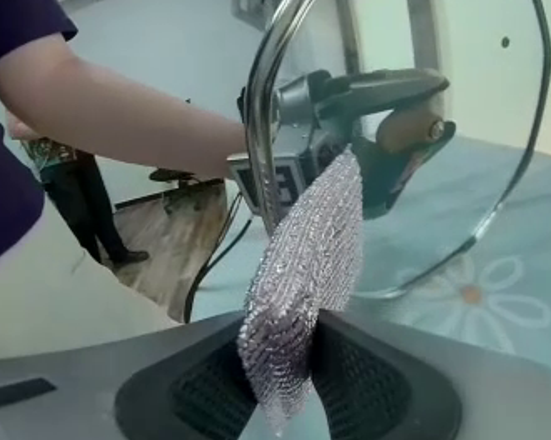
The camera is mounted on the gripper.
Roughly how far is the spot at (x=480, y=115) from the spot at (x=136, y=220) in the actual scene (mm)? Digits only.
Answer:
3339
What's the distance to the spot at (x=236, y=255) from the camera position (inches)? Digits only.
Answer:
14.9
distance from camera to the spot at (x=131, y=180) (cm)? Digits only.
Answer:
307.0
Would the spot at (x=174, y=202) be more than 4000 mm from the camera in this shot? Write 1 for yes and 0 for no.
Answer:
0
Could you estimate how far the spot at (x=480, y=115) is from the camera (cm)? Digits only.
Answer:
83.5
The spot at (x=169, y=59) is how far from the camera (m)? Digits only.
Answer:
2.461
